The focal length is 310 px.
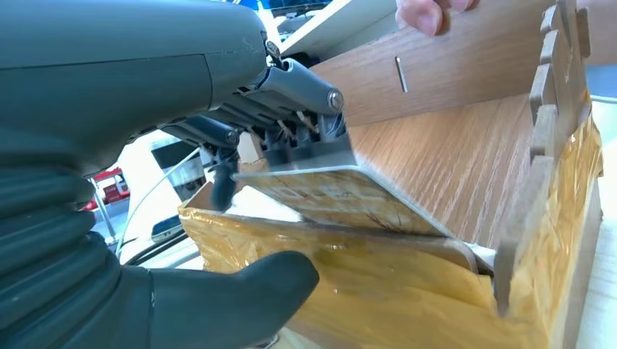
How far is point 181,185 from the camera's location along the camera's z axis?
62.8cm

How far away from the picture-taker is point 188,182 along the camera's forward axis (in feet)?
2.065
